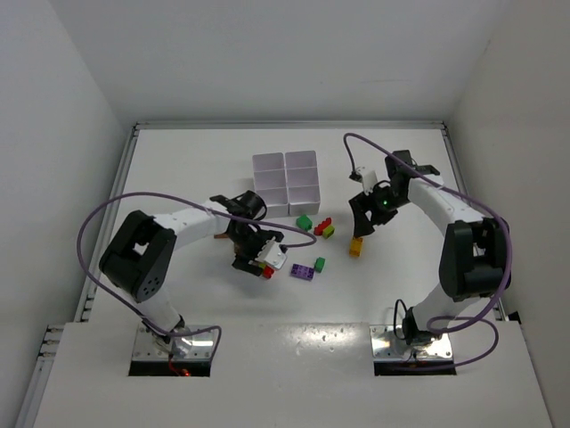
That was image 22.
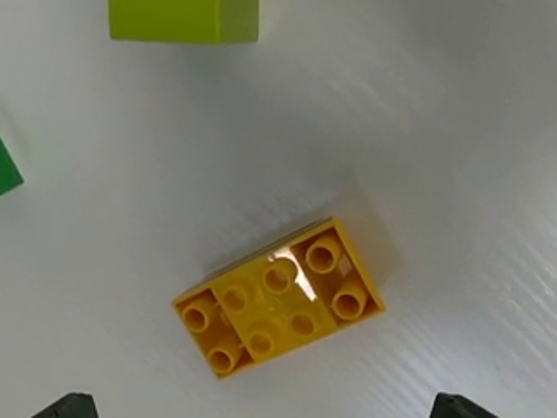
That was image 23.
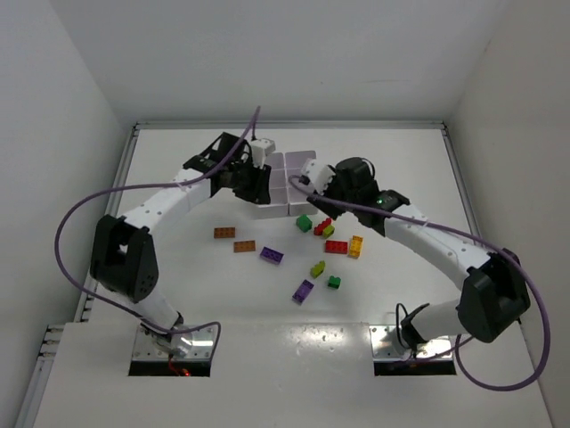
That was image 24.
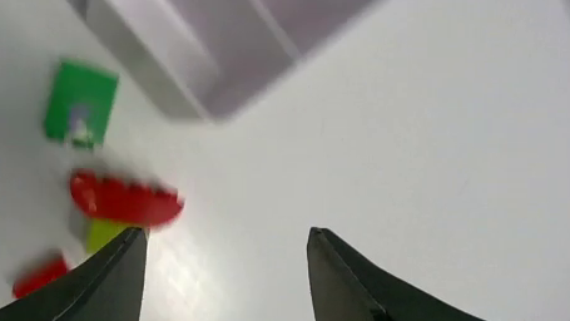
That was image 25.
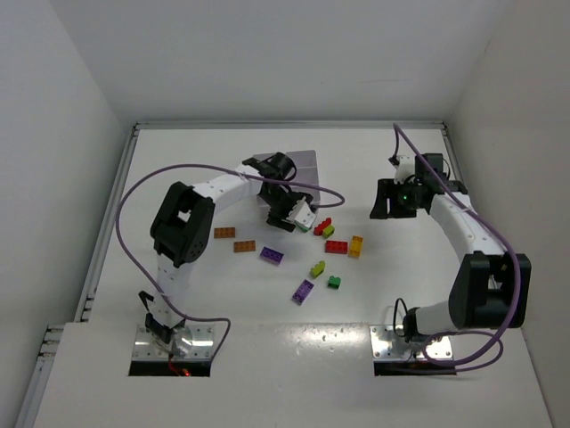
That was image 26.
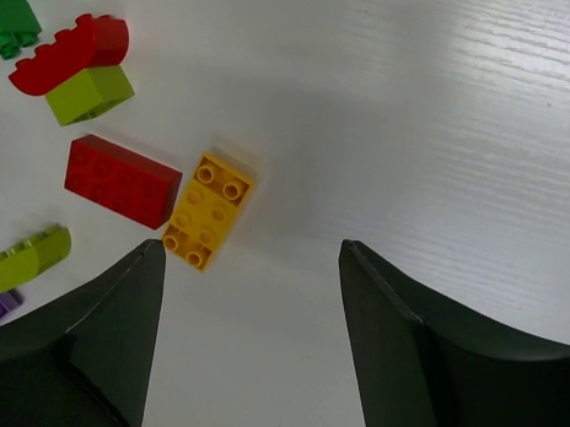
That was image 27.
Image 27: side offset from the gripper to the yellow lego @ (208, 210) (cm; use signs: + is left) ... 2.4
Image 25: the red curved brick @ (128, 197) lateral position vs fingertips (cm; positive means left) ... 5.5
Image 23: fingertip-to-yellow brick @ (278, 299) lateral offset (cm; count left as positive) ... -0.5
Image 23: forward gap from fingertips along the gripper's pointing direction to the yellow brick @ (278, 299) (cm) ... 5.9
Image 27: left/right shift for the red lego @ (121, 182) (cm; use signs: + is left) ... 7.4
